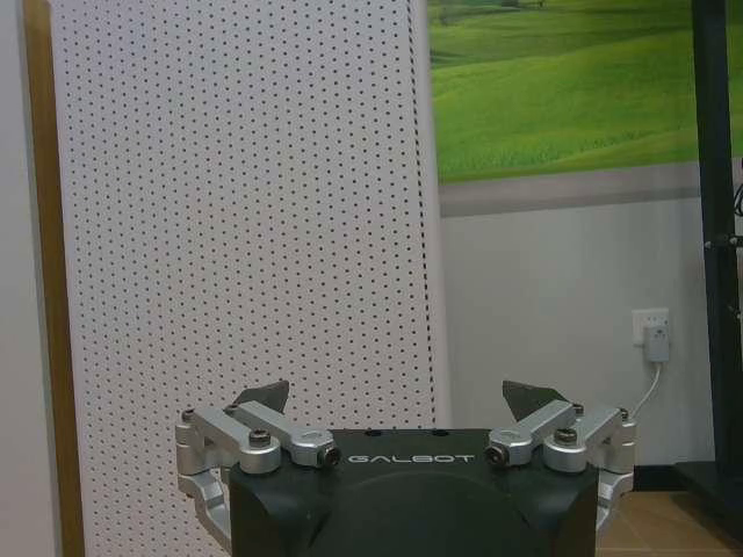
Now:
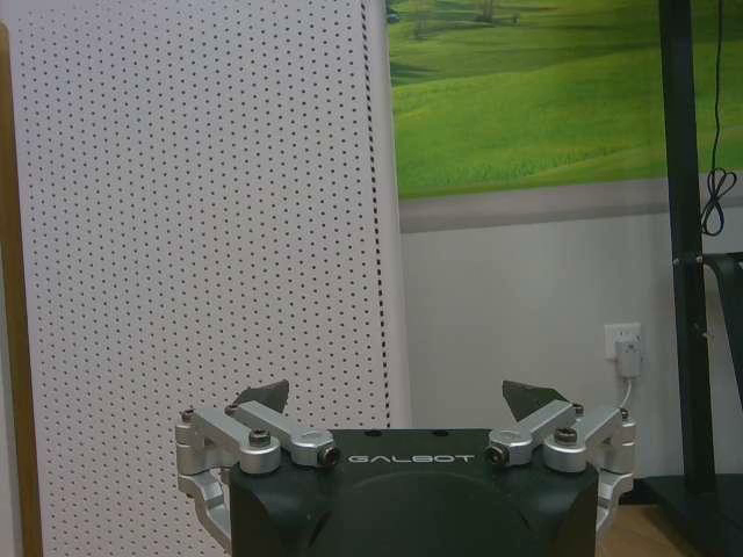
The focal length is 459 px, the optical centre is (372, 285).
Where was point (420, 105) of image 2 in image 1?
[446, 90]
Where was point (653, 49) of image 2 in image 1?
[681, 32]
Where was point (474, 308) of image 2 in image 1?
[500, 293]
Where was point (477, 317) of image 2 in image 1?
[503, 302]
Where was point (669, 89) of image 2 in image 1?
[701, 71]
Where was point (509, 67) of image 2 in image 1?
[535, 52]
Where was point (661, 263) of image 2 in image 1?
[689, 248]
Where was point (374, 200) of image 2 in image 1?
[418, 172]
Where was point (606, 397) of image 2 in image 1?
[634, 383]
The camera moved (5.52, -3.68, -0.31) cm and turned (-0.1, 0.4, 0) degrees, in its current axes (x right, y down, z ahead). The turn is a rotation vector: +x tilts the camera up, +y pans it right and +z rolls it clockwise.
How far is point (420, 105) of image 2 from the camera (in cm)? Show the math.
Match in image 1: (446, 90)
Lens distortion: small
Corrected for the turn = (446, 90) rotated by (0.1, -0.4, 0) degrees = (443, 89)
Parallax in x = 443 - 420 = 23 px
Pixels from centre = 443 - 372 = 71 px
Depth = (focal length × move right - pixels from centre × move ahead) / parallax = (459 × 5.52 - 71 × (-0.31)) / 23 = (2533.68 - (-22.01)) / 23 = 2555.69 / 23 = 111.1 cm
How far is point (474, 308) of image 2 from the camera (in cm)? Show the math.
Match in image 1: (500, 293)
Lens distortion: small
Corrected for the turn = (500, 293) rotated by (0.1, -0.4, 0) degrees = (497, 292)
Parallax in x = 497 - 474 = 23 px
Pixels from centre = 497 - 372 = 125 px
Depth = (focal length × move right - pixels from centre × move ahead) / parallax = (459 × 5.52 - 125 × (-0.31)) / 23 = (2533.68 - (-38.75)) / 23 = 2572.43 / 23 = 111.8 cm
